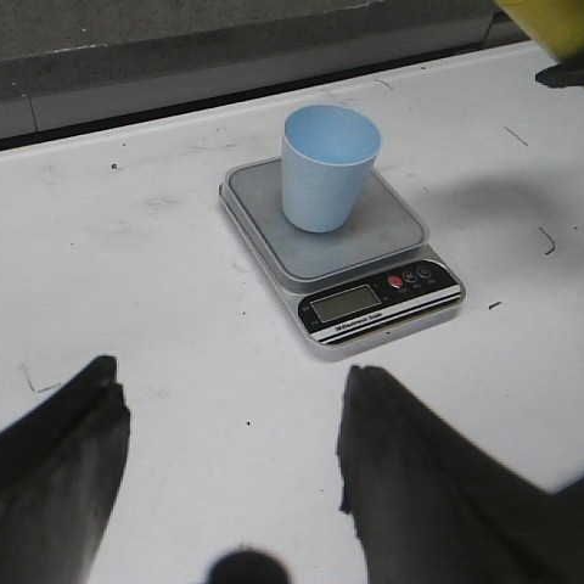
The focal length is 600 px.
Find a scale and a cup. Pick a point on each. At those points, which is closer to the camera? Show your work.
Scale: at (343, 248), depth ≈ 48.7 cm
Cup: at (327, 168), depth ≈ 42.7 cm
Comparison: 42.7 < 48.7
Closer: cup
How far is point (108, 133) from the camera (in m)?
0.628
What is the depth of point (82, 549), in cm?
9.7
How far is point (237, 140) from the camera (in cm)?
63.6
